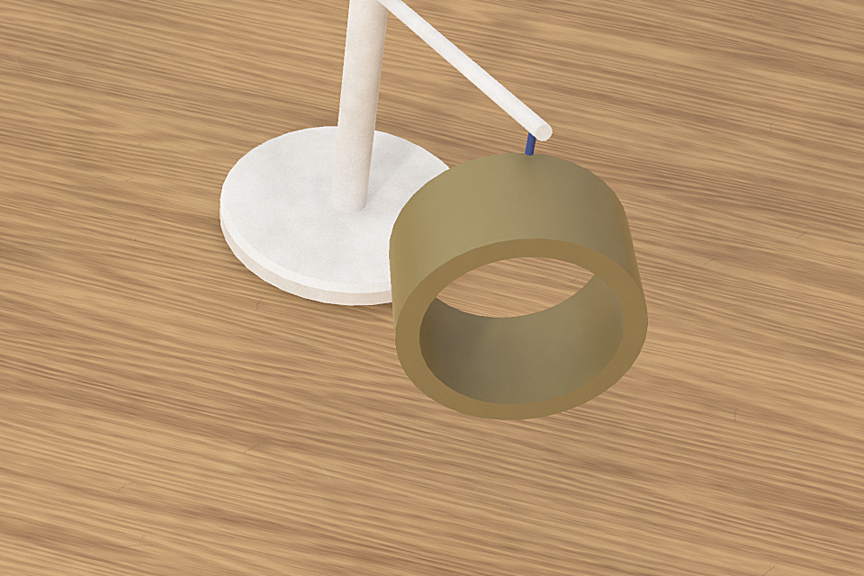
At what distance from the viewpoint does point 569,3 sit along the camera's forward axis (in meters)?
1.08

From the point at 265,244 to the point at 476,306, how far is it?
0.10m

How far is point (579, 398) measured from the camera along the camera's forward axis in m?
0.70

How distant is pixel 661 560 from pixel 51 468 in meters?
0.26

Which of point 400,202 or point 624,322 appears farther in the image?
point 400,202

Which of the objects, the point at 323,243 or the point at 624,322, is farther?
the point at 323,243

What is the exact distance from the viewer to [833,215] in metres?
0.96

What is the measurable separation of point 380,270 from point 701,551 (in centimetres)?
20.3

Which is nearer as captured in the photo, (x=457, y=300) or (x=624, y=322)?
(x=624, y=322)

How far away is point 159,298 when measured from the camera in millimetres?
859

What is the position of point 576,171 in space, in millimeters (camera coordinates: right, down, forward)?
(54, -43, 684)

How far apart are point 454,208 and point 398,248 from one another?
0.03 metres

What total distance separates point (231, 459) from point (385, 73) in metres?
0.29

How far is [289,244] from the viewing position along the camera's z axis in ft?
2.87

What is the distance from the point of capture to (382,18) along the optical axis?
82.3cm

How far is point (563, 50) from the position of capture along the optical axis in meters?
1.04

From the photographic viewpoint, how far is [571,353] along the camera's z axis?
2.347 feet

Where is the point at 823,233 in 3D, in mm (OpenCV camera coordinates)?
(202, -28, 948)

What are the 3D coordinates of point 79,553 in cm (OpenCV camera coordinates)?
(-14.3, 10.7, 74.5)

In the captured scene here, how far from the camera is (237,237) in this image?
87.7cm

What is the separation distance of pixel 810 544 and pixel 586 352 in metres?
0.16
